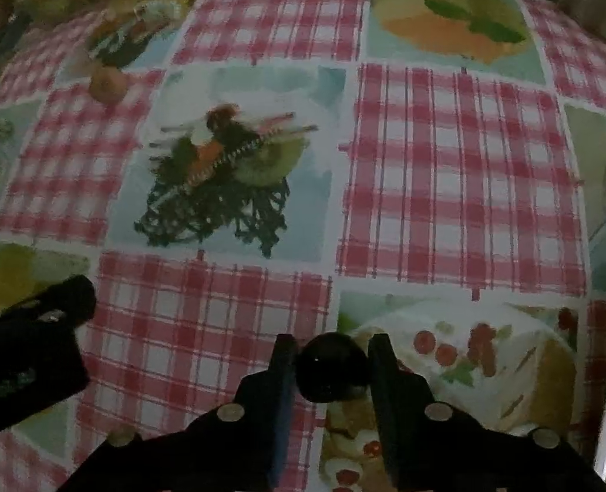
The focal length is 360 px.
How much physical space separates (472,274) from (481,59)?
0.134 m

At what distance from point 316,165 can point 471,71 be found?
0.110 metres

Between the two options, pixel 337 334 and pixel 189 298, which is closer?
pixel 337 334

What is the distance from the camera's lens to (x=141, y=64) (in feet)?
0.695

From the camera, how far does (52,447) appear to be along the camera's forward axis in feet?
0.462

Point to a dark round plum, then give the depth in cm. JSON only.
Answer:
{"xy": [335, 373], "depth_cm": 11.7}

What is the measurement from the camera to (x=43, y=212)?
187mm

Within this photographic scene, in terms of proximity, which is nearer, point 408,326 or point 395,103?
point 408,326

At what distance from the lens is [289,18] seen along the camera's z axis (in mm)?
203

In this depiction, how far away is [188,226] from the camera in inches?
6.61

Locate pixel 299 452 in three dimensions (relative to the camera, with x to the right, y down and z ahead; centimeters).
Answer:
(-0.3, 8.4, 13.1)

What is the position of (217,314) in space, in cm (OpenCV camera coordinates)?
(-3.8, 3.0, 15.3)

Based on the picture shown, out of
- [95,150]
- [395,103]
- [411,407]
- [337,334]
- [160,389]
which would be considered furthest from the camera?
[95,150]

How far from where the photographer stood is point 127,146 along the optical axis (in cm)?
19.1

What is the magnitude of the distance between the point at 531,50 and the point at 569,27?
69 millimetres

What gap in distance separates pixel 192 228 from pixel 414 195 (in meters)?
0.105

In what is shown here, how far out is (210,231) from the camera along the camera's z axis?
16.6cm

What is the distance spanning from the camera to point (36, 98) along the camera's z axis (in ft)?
0.746
